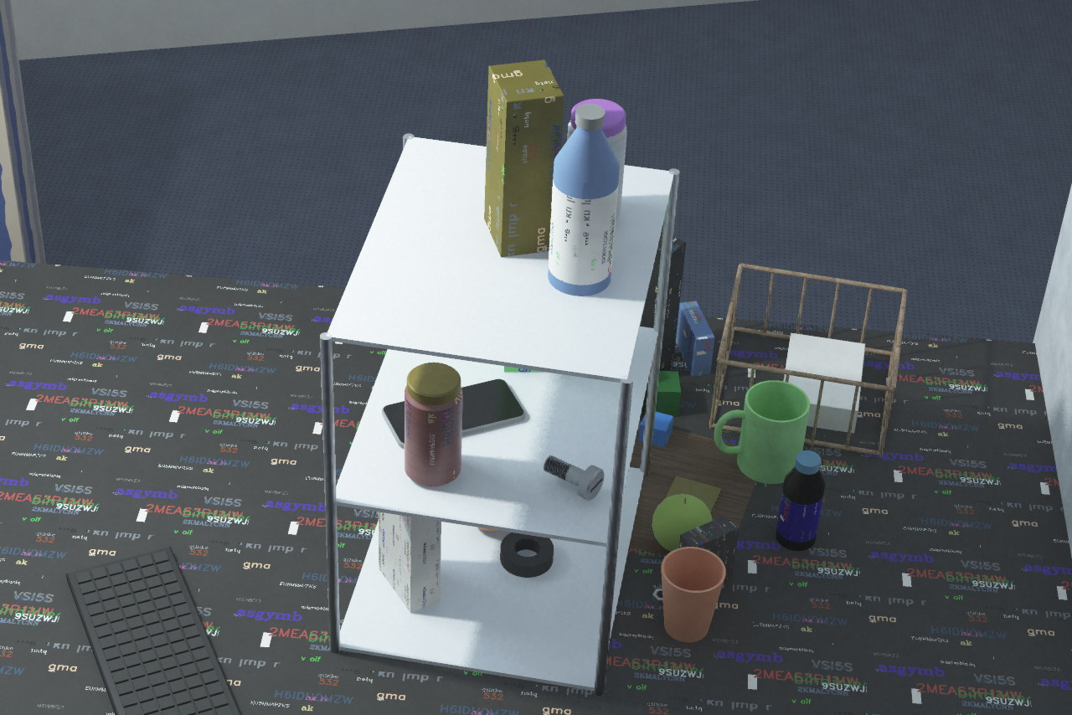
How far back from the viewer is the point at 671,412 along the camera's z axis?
2806 mm

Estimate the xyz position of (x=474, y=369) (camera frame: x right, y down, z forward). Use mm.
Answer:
(-74, 15, 2496)

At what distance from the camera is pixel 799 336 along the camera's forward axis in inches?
113.89

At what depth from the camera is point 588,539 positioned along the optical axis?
2278 millimetres

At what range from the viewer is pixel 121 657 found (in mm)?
2417

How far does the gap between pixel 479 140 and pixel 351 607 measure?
2368 mm

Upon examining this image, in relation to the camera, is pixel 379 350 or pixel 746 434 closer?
pixel 746 434

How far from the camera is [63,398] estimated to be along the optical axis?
109.80 inches

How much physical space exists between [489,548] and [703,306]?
5.830ft

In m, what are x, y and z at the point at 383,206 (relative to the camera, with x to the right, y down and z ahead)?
(-0.172, -0.170, 2.346)

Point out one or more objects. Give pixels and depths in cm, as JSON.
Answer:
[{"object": "bolt", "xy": [577, 476], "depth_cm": 231.7}, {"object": "jar", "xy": [433, 424], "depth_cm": 226.8}]

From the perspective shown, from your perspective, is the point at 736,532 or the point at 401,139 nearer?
the point at 736,532

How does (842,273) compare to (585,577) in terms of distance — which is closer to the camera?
(585,577)

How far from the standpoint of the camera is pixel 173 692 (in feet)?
7.797

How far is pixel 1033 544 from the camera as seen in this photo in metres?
2.646

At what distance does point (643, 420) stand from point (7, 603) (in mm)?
843

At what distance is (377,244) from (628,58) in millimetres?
2844

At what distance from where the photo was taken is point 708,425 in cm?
279.5
